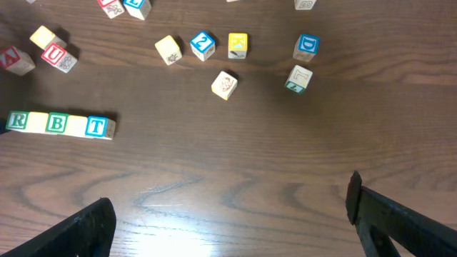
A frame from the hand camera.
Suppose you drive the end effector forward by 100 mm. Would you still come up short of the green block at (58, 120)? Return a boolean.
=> true
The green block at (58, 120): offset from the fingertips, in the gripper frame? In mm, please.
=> left 256 mm, then down 63 mm, then forward 248 mm
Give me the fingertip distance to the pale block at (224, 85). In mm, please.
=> ~285 mm
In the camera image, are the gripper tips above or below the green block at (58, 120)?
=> below
